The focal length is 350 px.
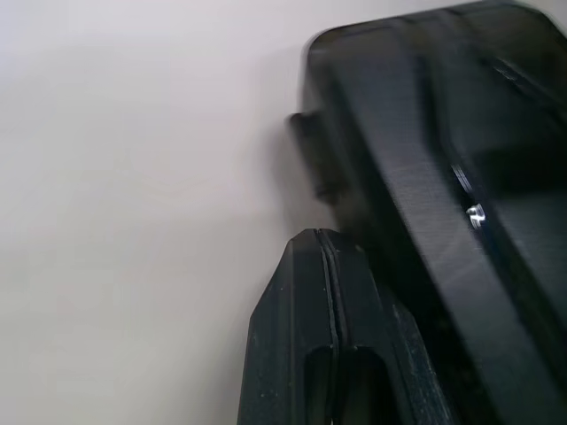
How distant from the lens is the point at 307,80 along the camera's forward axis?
99 mm

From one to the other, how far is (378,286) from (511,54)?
0.251ft

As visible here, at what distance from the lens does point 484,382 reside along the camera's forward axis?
61mm

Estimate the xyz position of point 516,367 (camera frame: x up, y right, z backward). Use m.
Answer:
(-0.028, 0.042, -0.062)

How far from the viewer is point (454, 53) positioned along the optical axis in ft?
0.306

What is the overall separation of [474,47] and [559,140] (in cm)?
3.4

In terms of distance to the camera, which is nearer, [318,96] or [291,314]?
[291,314]

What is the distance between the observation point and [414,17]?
0.325 feet

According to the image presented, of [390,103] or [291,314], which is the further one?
[390,103]

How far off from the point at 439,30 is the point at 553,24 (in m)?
0.034

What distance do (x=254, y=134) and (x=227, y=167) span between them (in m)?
0.014

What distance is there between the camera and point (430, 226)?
7.2 centimetres

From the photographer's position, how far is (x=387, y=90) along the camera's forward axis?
8.7 centimetres

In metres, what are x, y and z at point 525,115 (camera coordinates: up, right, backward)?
(0.025, 0.060, -0.086)

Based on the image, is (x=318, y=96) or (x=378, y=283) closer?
(x=378, y=283)

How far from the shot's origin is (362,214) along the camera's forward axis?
81 millimetres

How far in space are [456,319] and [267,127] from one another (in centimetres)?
7.6

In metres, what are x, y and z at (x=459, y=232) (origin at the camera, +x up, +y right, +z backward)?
(-0.004, 0.036, -0.072)

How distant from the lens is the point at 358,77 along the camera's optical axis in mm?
89

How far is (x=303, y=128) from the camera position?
10.5 centimetres

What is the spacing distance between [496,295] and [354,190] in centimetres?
3.6
